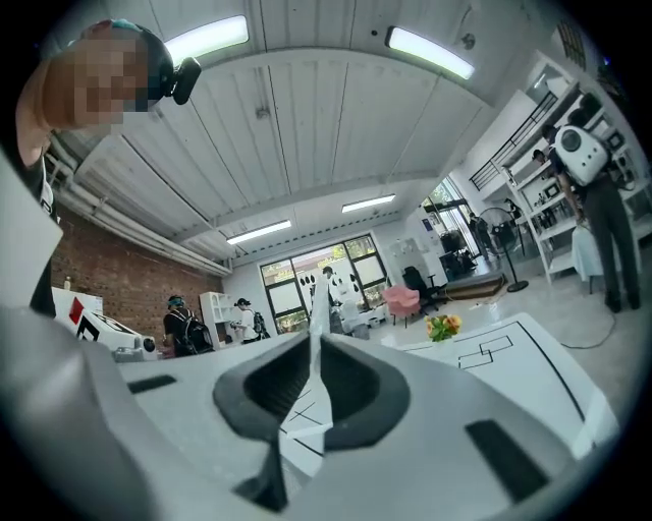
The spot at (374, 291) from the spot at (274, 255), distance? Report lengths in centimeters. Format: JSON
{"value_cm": 277.8}
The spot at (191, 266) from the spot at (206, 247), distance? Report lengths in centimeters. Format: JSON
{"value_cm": 51.2}
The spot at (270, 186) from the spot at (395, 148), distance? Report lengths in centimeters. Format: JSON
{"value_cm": 204.3}
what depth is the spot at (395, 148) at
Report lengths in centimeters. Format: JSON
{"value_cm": 196.2}
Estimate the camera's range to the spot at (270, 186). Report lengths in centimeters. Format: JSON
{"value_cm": 210.3}
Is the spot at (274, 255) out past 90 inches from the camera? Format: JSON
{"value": true}
